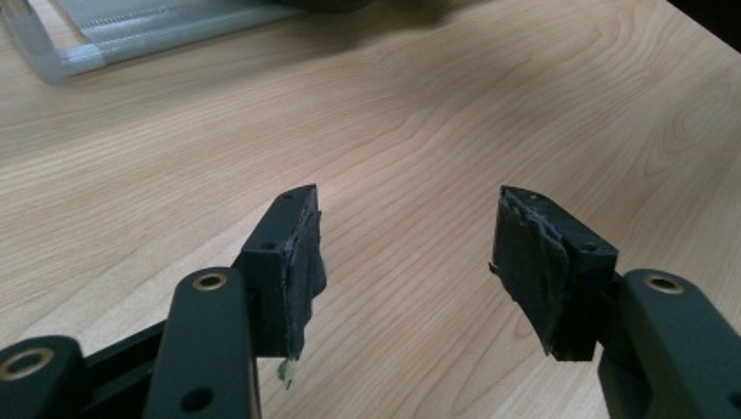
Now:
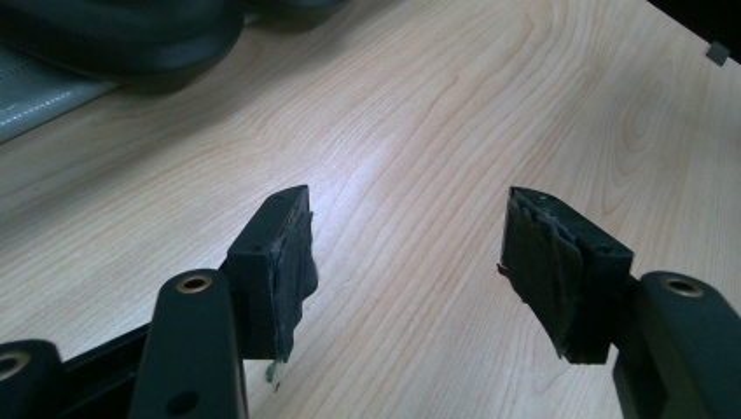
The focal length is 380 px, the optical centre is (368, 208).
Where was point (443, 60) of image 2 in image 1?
[520, 44]
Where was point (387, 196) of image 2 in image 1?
[469, 120]
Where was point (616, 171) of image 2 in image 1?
[661, 149]
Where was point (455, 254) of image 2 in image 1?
[517, 167]
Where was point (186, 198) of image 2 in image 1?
[331, 89]
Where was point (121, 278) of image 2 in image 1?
[290, 123]
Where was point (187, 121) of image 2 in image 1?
[334, 46]
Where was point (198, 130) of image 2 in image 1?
[341, 52]
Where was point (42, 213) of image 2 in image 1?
[246, 77]
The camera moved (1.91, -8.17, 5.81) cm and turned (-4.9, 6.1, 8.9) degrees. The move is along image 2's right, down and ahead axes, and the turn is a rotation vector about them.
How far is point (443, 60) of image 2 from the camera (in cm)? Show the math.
In image 1: (520, 44)
Lens distortion: small
With the camera's turn undone = (520, 44) rotated by (4.9, -6.1, -8.9) degrees = (451, -9)
Parallax in y = -9 - 60 = -69 px
Pixels from centre = -9 - 208 = -217 px
Depth = (focal length × move down - pixels from centre × move ahead) / parallax = (380 × (-8.17) - (-217) × 5.81) / (-69) = (-3104.6 - (-1260.77)) / (-69) = -1843.83 / (-69) = 26.7 cm
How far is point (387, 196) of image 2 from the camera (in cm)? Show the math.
In image 1: (469, 120)
Lens distortion: small
With the camera's turn undone = (469, 120) rotated by (4.9, -6.1, -8.9) degrees = (412, 76)
Parallax in y = 76 - 196 = -120 px
Pixels from centre = 76 - 208 = -132 px
Depth = (focal length × move down - pixels from centre × move ahead) / parallax = (380 × (-8.17) - (-132) × 5.81) / (-120) = (-3104.6 - (-766.92)) / (-120) = -2337.68 / (-120) = 19.5 cm
